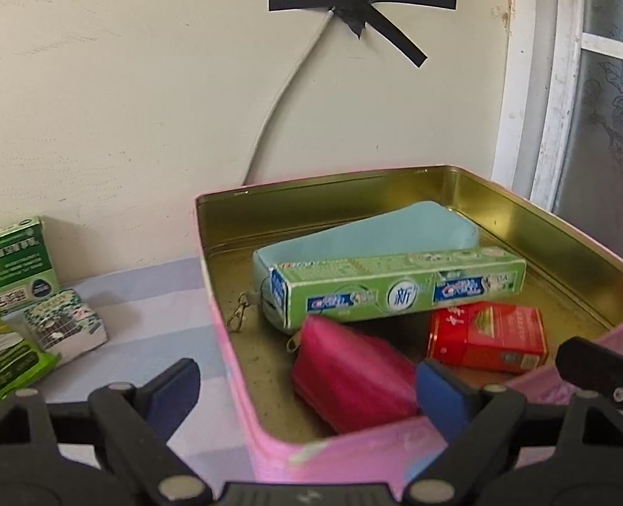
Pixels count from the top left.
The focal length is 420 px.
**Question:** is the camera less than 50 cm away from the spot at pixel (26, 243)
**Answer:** Yep

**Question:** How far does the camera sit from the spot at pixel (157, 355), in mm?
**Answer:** 285 mm

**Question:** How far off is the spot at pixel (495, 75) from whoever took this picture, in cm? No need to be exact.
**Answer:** 49 cm

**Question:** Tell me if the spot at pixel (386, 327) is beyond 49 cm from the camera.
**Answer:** Nope

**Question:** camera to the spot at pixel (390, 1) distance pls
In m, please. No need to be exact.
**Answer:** 0.39 m

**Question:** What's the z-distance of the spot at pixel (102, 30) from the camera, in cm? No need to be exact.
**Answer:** 29 cm

